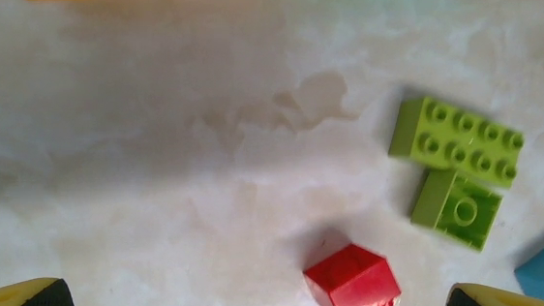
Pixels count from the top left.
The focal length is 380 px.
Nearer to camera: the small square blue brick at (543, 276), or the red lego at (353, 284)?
The red lego
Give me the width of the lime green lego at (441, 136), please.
0.029 metres
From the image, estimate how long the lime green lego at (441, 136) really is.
0.067 metres
